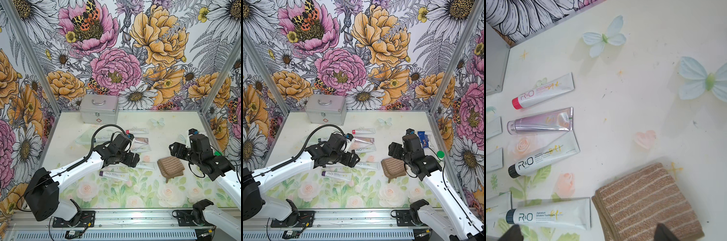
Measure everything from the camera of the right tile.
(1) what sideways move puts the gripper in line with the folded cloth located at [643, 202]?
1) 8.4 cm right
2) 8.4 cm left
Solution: 1
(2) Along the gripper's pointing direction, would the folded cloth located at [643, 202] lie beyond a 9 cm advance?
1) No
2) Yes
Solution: 2
